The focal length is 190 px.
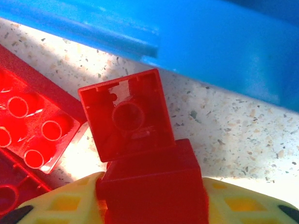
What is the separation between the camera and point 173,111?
0.315 feet

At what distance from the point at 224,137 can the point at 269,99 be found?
6.2cm

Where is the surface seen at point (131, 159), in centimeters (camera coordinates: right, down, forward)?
(-0.8, 2.1, 8.2)

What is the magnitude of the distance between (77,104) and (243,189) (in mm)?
82

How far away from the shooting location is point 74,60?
9.4 centimetres

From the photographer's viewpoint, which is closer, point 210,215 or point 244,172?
point 210,215

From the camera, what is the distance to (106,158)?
0.255 ft

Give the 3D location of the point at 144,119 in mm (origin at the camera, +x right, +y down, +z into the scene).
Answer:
(-2, 3, 73)

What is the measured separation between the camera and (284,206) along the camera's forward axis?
6.1 cm

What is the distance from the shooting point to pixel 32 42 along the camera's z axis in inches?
3.68

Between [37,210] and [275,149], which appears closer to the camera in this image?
[37,210]

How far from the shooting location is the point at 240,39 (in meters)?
0.04

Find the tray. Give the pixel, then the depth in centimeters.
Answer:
(214, 36), 3.6 centimeters

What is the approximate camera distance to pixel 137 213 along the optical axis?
0.229 ft

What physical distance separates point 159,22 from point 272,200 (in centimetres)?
6.9

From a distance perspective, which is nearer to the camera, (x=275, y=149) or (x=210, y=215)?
(x=210, y=215)

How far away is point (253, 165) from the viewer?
99 millimetres
